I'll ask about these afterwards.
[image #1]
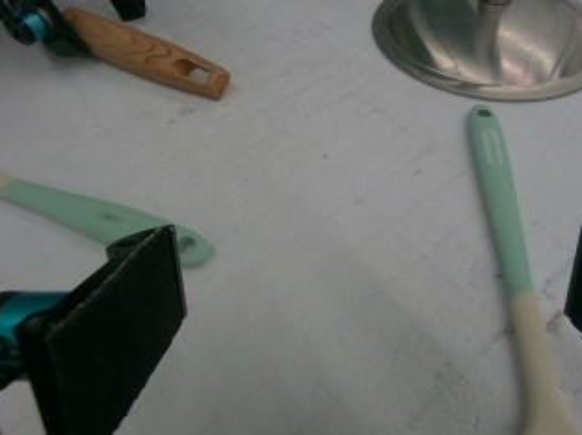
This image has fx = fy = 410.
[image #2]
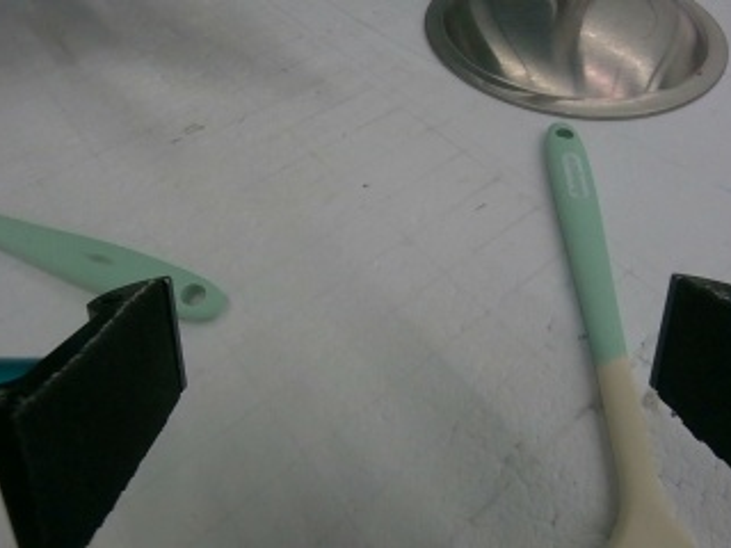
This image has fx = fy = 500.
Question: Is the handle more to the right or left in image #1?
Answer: left

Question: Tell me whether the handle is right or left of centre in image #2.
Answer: right

